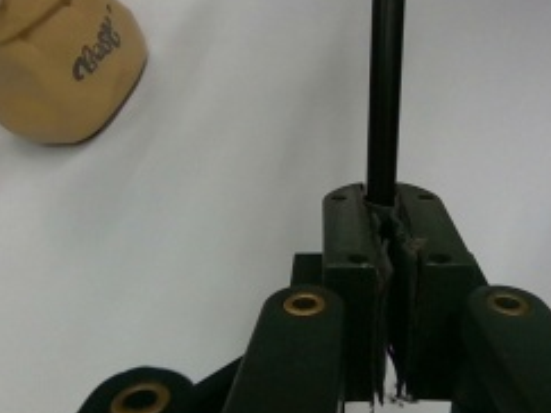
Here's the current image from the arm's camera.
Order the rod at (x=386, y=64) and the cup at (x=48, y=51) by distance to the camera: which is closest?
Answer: The nearer one is the rod.
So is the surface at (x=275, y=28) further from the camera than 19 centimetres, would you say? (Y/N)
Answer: Y
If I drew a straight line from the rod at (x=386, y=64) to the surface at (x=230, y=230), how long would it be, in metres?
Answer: Looks like 0.121 metres.
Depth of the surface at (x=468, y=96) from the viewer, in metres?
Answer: Estimated at 0.207 metres.
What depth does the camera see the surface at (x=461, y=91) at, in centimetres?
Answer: About 21.0 centimetres from the camera.
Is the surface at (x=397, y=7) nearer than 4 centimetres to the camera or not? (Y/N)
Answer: N
